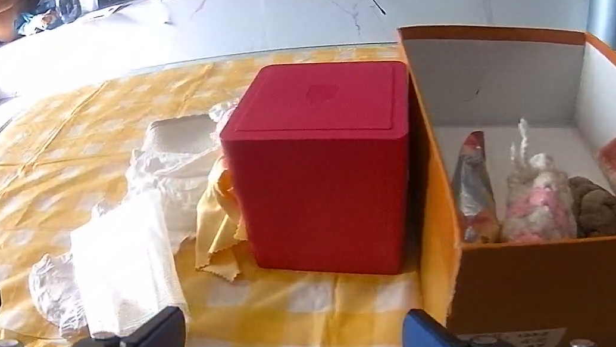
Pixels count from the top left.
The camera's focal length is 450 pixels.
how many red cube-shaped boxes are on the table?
Just one
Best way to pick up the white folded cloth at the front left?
Pinch a raised edge or fold gently and lift slowly so it doesn't drag the items beside it.
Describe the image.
A closed red box sits on a yellow-and-white checked cloth, with white and yellow fabric pieces to its left and an open orange-edged box holding small items to its right.
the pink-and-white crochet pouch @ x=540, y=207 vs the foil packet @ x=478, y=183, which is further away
The foil packet is further away.
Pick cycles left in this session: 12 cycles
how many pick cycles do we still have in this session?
There are 12 cycles left in this session.
